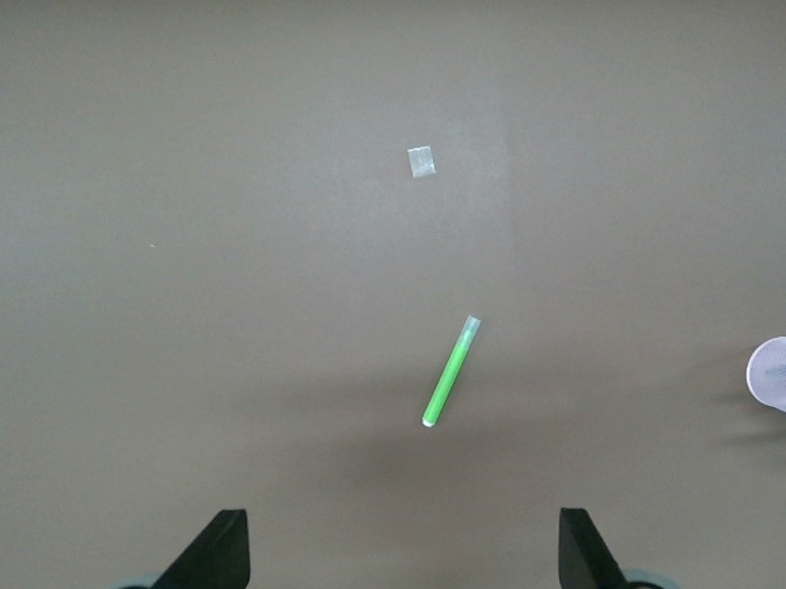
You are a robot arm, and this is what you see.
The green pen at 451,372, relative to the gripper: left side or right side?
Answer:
Should be right.
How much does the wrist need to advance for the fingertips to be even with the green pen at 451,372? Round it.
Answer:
It's 41 cm.
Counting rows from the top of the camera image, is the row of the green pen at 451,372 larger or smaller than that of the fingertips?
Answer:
The row number is smaller for the green pen at 451,372.
